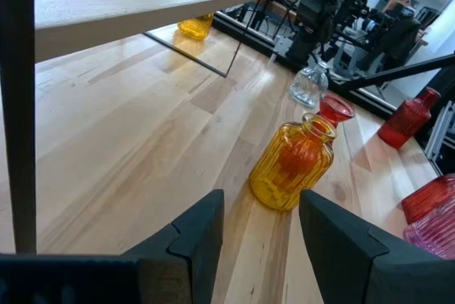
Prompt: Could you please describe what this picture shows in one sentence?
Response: A robot gripper's two dark fingers point toward a yellow glass vessel on a wooden surface, with red, pink and clear glassware nearby and dark equipment in the background.

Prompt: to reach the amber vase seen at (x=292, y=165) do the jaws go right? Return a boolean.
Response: true

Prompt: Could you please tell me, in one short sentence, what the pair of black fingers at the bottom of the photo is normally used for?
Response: They are used to grip and pick up objects.

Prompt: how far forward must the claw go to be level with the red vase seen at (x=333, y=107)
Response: about 7.4 in

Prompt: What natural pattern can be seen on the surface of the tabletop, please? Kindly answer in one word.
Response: Woodgrain

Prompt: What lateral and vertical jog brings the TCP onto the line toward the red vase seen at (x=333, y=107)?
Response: right 3.4 in, up 0.1 in

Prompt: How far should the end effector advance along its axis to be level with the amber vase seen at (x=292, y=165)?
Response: about 5.4 in

